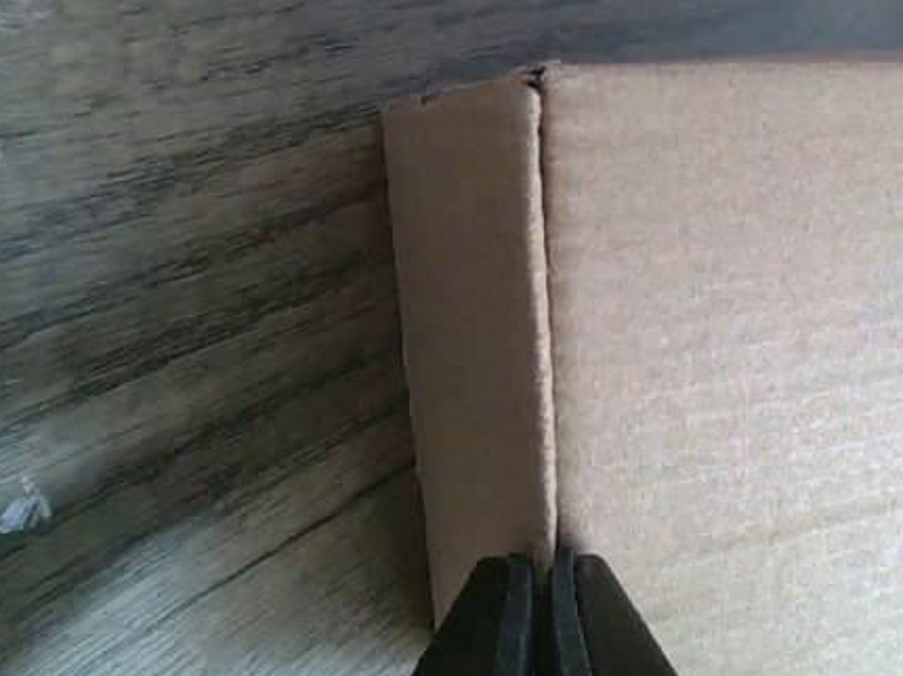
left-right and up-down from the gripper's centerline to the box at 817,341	right 3.6cm and up 2.3cm
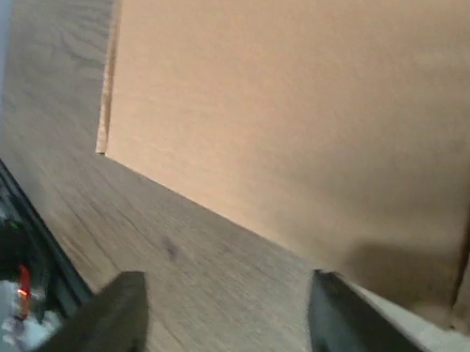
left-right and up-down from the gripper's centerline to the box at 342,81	right 2.7cm and up 4.2cm
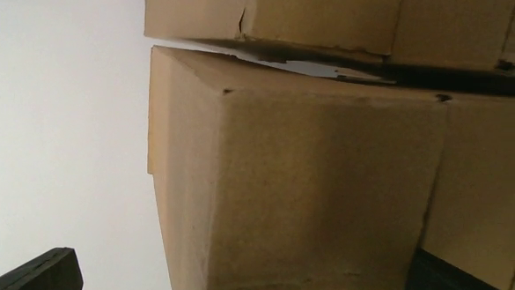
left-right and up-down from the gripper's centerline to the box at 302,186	right 1.4cm and up 3.2cm
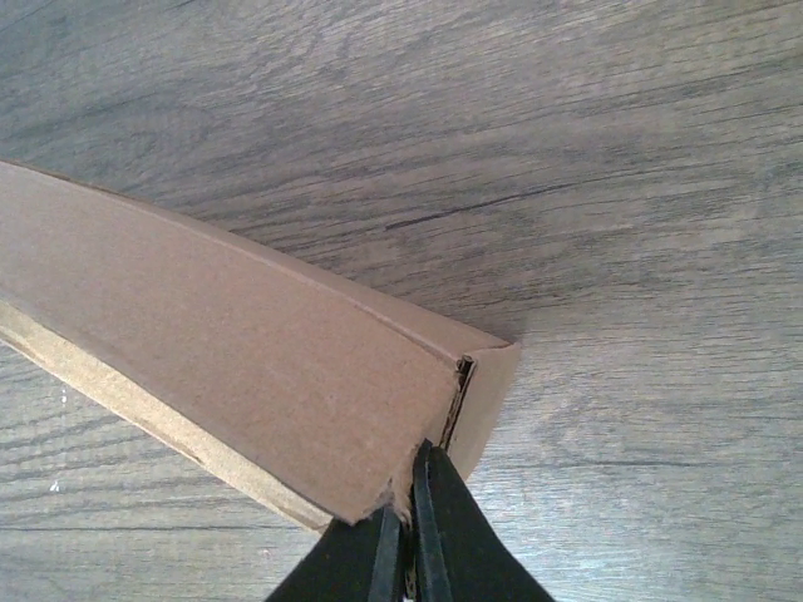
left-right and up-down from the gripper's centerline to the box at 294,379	left 2.2cm and up 1.7cm
